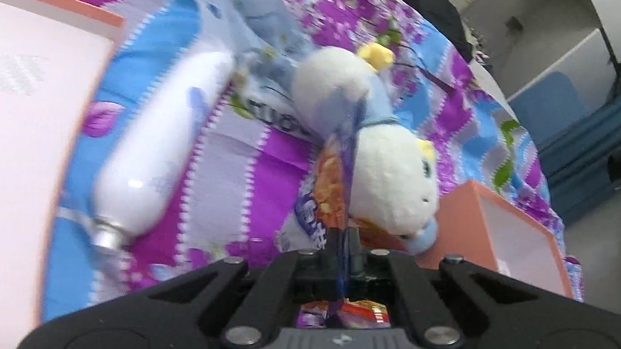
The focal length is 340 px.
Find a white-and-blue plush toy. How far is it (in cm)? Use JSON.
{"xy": [395, 192], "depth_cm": 31.2}
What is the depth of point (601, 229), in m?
1.84
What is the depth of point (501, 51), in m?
2.00
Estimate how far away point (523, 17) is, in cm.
187.2
